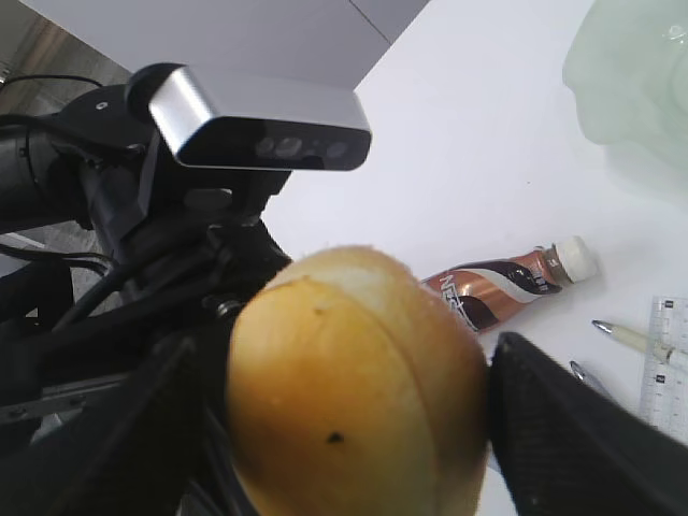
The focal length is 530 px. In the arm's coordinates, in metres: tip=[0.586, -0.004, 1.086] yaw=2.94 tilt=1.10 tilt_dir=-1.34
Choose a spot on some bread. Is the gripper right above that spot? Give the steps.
Bread: pixel (357, 376)
Spot straight below the gripper: (340, 348)
Offset right in the image: about 0.017 m
Offset up in the image: about -0.013 m
Image right, in the arm's axes = (cos(yaw), sin(yaw)) = (cos(2.94), sin(2.94)) = (-0.980, 0.200)
Image up, in the arm's axes = (-sin(yaw), cos(yaw)) = (-0.200, -0.980)
Move = offset right * image right + offset up * image up = 0.017 * (-0.980, 0.200) + (-0.013) * (-0.200, -0.980) = (-0.014, 0.016) m
New position = tip + move = (0.586, -0.004) + (-0.014, 0.016) = (0.572, 0.012) m
Length of the move = sqrt((-0.014)^2 + 0.016^2) = 0.021 m
Lined up (within 0.02 m)? 0.021 >= 0.02, so no
